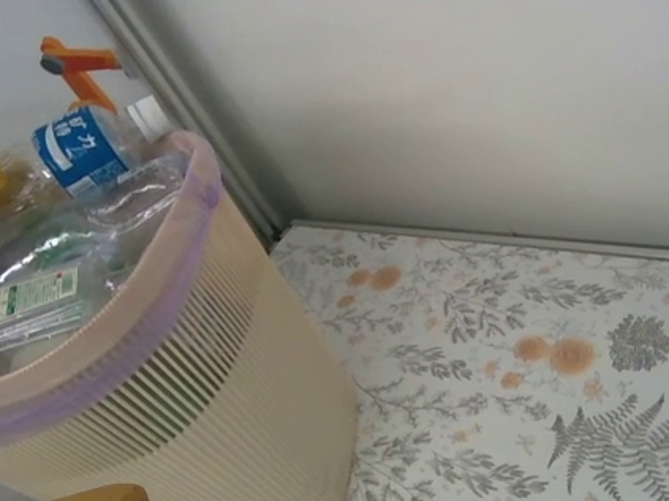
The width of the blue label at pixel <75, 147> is 5 cm.
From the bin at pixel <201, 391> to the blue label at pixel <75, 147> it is 21 cm.
